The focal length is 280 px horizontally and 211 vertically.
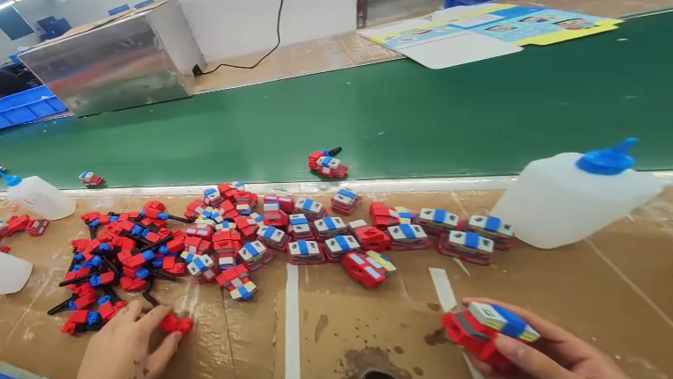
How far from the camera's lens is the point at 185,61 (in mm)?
844

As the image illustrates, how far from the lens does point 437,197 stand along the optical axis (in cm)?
56.8

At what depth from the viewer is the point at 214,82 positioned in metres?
0.998

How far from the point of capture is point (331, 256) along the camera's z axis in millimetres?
463

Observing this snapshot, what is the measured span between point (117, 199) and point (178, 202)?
0.171 metres

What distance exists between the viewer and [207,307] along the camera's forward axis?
0.415 metres

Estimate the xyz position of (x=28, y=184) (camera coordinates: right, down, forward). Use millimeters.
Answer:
(-622, 17, 396)

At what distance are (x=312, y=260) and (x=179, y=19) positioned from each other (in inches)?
45.27

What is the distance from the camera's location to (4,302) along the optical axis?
1.232 ft

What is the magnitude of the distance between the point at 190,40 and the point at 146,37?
0.281 m

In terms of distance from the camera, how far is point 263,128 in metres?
1.476

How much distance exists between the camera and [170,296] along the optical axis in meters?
0.423

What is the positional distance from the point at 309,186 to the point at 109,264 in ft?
1.332

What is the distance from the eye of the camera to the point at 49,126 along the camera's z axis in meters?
0.892

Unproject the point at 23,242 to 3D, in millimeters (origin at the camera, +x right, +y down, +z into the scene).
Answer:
(-688, 200, 453)

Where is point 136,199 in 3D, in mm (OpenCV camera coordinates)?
(-421, 53, 534)

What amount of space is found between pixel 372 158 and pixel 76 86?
1.978 meters
